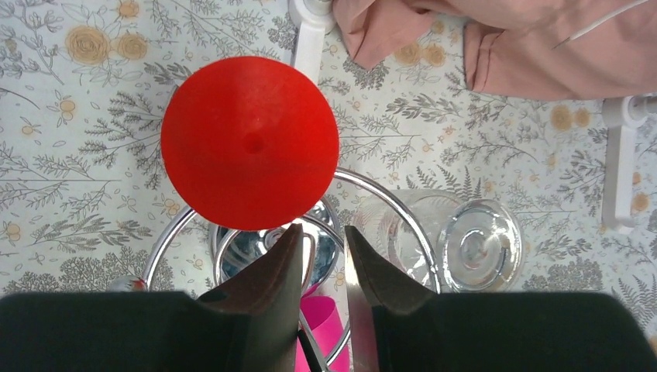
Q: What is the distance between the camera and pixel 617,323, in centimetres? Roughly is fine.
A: 3
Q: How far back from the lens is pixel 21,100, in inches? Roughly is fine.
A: 13
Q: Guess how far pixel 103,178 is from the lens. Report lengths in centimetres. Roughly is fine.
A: 34
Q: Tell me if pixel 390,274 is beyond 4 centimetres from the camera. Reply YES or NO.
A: YES
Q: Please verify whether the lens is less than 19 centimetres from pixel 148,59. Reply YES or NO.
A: NO
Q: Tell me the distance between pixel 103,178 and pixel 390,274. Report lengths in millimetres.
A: 355
